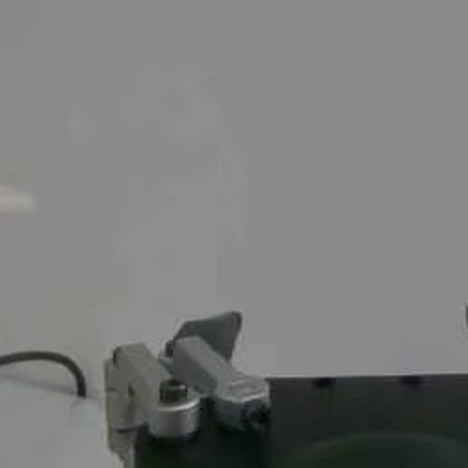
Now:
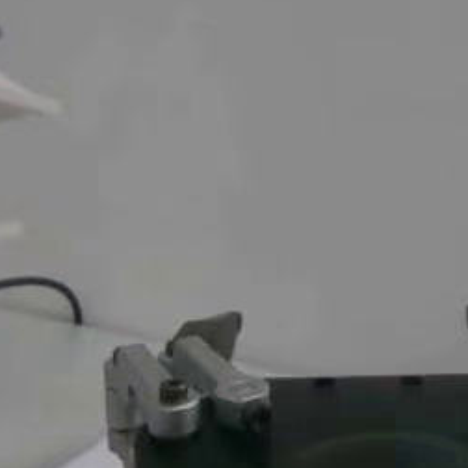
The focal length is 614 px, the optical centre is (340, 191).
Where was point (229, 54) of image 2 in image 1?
[242, 107]
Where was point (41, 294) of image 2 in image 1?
[44, 368]
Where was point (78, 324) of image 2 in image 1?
[82, 397]
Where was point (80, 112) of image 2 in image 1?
[85, 171]
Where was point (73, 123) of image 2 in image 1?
[77, 183]
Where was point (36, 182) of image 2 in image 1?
[38, 246]
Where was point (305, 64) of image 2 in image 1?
[323, 116]
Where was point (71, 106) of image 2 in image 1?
[76, 165]
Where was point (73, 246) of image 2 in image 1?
[77, 313]
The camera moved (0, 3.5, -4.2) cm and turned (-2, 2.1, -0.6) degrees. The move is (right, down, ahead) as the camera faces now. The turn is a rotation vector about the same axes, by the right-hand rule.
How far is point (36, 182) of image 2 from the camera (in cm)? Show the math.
In image 1: (38, 246)
Lens distortion: small
Without the rotation = (38, 246) rotated by (2, -2.1, 0.6) degrees = (10, 222)
Disparity in y = 222 - 182 = 40 px
Pixels from centre = 222 - 191 = 31 px
Depth = (focal length * move down - pixels from centre * move ahead) / disparity = (614 * 3.5 - 31 * (-4.2)) / 40 = (2149 - (-130.2)) / 40 = 2279.2 / 40 = 57.0 cm
